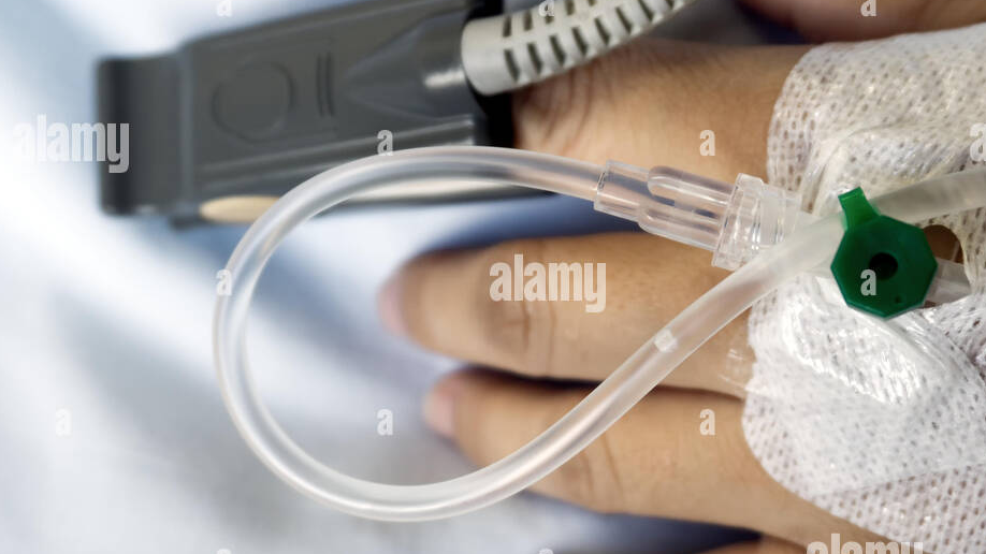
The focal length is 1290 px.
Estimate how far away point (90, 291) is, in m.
0.20
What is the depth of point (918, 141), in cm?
15.3
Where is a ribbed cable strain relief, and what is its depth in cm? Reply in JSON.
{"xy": [593, 16], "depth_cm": 16.5}
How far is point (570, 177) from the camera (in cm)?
15.4
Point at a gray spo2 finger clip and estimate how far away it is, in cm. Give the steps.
Position in the image: (295, 100)
Edges: (100, 168), (499, 11)
Span in the image = sqrt((499 - 100)^2 + (168 - 11)^2) = 429 px
Real span ≈ 5.9 cm
Distance from the camera = focal length * real span / span in the image = 1290 * 5.9 / 429 = 17.7 cm
